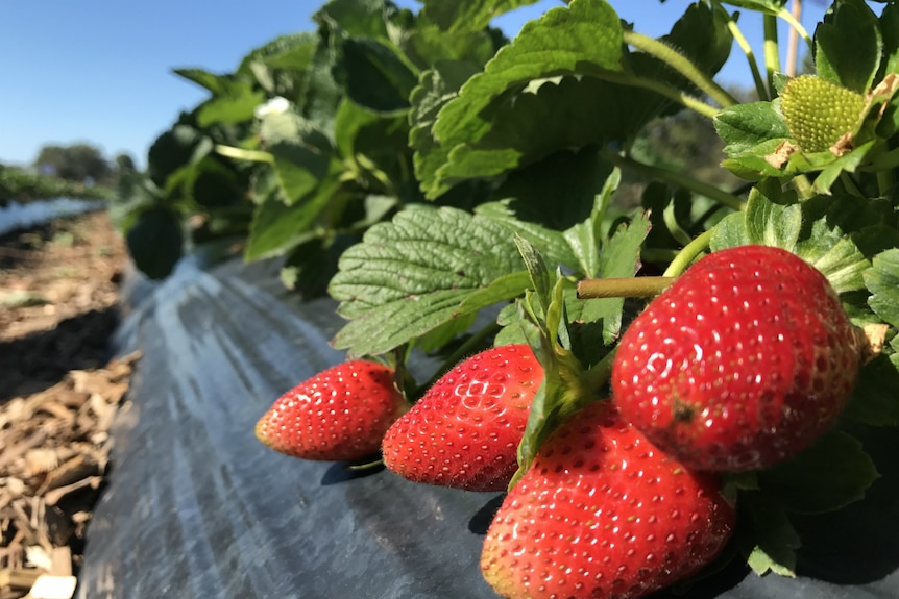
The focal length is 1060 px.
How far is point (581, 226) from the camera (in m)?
0.281
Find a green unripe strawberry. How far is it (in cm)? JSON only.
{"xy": [820, 111], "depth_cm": 20.5}
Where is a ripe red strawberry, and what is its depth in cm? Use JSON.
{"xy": [737, 360], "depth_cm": 16.9}
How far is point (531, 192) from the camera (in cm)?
29.9
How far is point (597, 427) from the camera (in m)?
0.193
